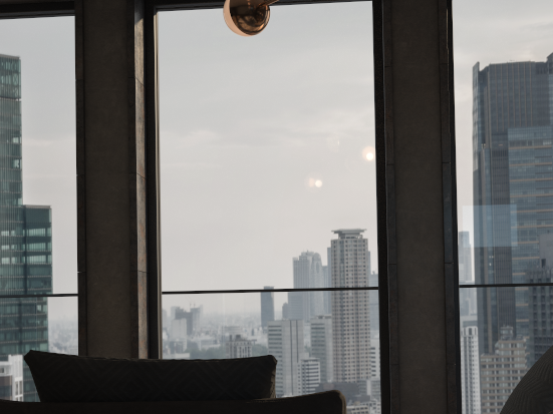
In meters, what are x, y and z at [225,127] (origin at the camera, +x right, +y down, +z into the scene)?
(-0.33, -0.51, 5.82)

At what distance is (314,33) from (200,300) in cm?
186

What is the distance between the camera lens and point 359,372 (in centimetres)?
551

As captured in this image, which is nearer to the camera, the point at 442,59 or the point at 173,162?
the point at 442,59

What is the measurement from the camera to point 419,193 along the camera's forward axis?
5357 millimetres

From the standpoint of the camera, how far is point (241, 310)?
5648 millimetres

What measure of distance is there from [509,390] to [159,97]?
292 cm

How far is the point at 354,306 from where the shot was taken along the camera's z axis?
5.57m

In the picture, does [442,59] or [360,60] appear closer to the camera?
[442,59]

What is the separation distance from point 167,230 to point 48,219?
794 mm

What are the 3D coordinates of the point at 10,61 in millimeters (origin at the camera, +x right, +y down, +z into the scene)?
(-1757, -952, 6041)

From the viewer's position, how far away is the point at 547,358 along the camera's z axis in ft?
9.39

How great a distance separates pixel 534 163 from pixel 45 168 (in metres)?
3.15

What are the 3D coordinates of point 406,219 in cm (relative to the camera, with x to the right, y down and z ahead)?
(79, 7, 534)

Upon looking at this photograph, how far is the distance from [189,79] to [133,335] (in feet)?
5.61

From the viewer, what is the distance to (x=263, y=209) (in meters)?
5.72

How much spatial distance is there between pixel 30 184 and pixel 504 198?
10.1 feet

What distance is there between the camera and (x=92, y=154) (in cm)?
561

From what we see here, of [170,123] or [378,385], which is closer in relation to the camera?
[378,385]

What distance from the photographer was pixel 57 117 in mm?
5954

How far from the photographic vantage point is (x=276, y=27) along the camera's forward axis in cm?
587
